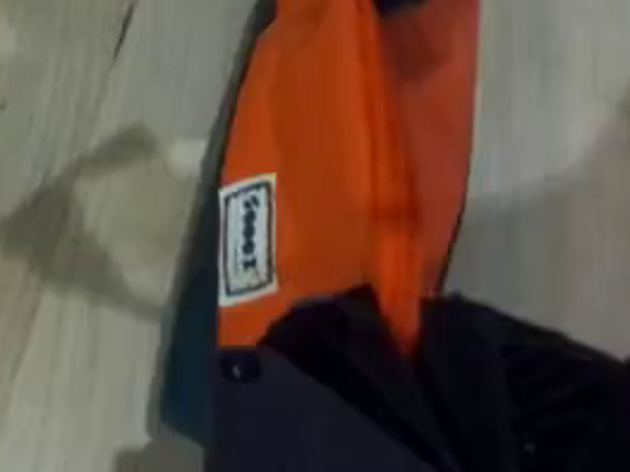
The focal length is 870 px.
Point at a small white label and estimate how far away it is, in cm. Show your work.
Pixel: (250, 274)
Opposite edges: (247, 180), (247, 300)
Size in pixels = 300 - 180 = 120 px
Actual size: about 3.3 cm
Distance = focal length * actual size / size in pixels = 870 * 3.3 / 120 = 23.9 cm
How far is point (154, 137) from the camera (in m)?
0.322
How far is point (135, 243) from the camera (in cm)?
30.4
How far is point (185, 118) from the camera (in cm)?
32.7
